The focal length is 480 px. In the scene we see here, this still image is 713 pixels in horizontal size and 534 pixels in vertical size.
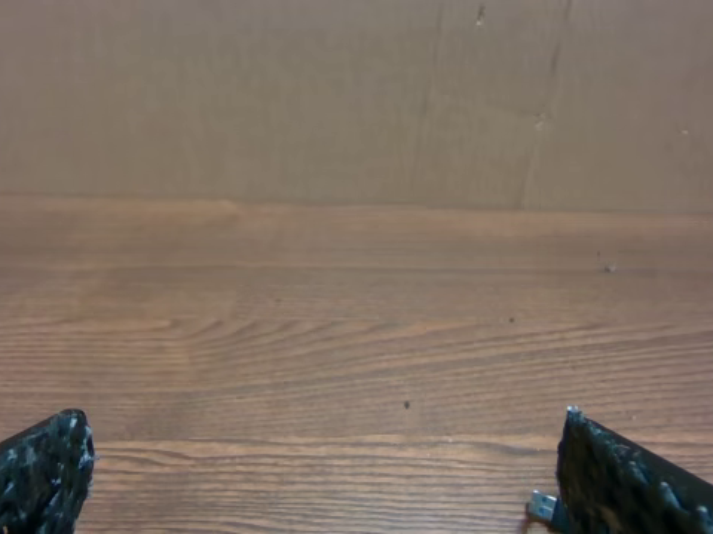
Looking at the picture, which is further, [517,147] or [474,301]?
[517,147]

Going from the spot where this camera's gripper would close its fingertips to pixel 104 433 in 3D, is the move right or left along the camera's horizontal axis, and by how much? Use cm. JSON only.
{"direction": "left", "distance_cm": 14.8}

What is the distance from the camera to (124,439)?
0.284 meters

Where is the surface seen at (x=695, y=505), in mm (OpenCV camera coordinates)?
(44, 31, 64)

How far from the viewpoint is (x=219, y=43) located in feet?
1.718

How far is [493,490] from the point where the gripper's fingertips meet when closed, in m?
0.223

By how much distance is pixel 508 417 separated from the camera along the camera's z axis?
0.329 metres

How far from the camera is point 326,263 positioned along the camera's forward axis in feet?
1.605

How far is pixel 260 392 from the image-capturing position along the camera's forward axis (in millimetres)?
328

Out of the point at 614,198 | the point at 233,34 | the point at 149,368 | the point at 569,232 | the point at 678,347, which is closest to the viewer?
the point at 149,368

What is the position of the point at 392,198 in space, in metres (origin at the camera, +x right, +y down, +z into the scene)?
(0.047, -0.090, 0.637)

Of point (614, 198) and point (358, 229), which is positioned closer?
point (358, 229)

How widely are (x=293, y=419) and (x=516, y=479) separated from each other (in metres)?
0.139

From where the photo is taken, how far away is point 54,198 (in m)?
0.578

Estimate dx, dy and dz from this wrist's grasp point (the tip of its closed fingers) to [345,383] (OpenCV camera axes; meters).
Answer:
(-0.003, 0.049, 0.248)

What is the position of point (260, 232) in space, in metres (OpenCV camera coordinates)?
(-0.108, -0.039, 0.539)

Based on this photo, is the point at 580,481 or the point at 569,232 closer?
the point at 580,481

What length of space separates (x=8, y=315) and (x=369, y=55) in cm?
44.2

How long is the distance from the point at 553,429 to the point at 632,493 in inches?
10.73

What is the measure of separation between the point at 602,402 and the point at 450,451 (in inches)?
5.00

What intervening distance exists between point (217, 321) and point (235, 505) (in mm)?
169

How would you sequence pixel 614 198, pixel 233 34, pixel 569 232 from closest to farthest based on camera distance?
pixel 233 34 → pixel 569 232 → pixel 614 198

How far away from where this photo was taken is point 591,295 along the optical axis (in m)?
0.476

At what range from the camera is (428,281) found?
18.73 inches

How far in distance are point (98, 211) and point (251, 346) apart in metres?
0.316

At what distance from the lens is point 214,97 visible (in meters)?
0.551

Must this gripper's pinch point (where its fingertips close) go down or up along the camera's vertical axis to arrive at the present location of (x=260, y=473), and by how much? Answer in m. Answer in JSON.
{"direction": "down", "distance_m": 0.085}
